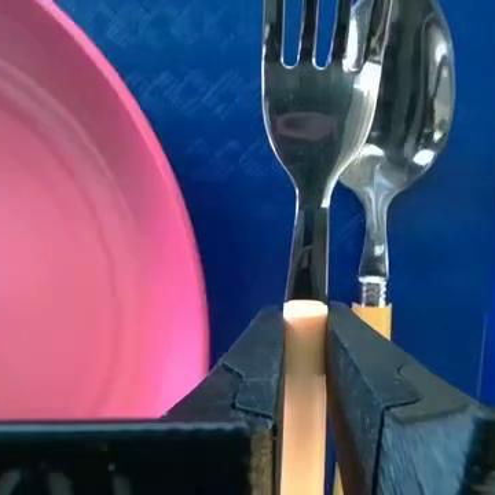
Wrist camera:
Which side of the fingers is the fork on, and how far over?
0.6 centimetres right
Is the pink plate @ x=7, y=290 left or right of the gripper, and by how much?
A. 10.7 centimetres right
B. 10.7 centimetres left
B. 10.7 centimetres left
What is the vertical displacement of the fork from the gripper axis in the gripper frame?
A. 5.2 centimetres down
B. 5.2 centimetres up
B. 5.2 centimetres up
